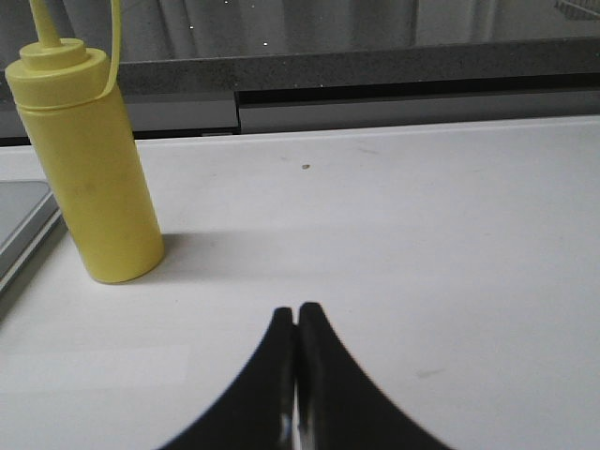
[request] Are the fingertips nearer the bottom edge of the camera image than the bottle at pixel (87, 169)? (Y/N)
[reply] Y
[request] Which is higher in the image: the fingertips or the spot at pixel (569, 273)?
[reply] the spot at pixel (569, 273)
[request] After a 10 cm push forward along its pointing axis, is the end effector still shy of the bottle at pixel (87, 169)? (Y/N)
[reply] Y
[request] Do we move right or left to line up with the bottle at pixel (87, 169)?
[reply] left
